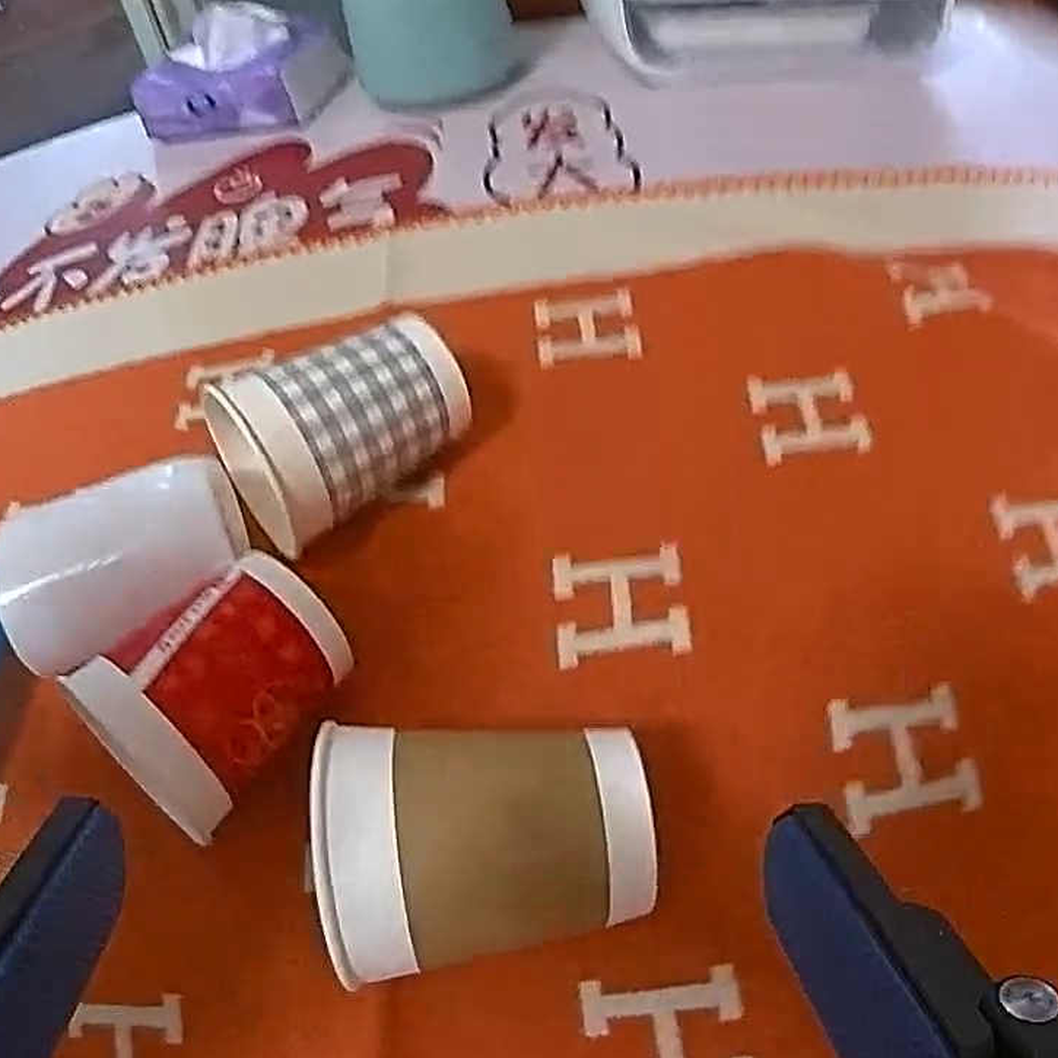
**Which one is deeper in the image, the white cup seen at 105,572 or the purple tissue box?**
the purple tissue box

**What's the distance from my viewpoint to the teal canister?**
0.499 metres

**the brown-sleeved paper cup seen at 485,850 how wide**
0.061 metres

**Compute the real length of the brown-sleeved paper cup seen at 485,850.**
0.089 metres

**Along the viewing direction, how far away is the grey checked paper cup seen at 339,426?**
0.318 metres

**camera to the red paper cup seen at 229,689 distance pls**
0.266 metres

